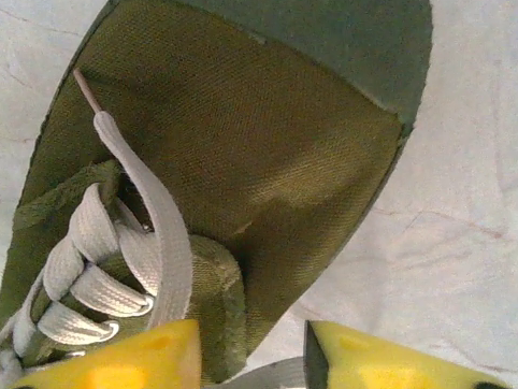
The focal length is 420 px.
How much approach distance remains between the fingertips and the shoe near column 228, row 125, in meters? 0.046
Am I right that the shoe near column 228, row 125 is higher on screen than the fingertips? yes
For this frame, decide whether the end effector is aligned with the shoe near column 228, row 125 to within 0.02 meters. no
